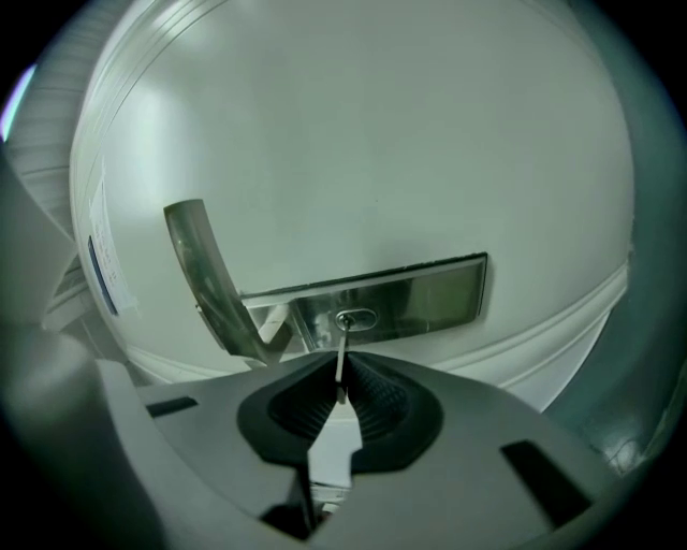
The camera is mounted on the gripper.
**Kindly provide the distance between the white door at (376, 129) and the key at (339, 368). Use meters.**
0.171 m

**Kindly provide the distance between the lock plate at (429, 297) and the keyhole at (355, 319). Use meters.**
0.069 m

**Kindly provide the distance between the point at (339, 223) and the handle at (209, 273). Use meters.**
0.096 m

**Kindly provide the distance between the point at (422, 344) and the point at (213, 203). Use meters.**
0.260 m

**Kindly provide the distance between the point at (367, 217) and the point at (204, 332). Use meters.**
0.266 m

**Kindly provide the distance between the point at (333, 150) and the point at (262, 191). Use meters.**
0.065 m

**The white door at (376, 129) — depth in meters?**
0.095 m

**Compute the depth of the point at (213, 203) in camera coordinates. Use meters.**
0.121 m

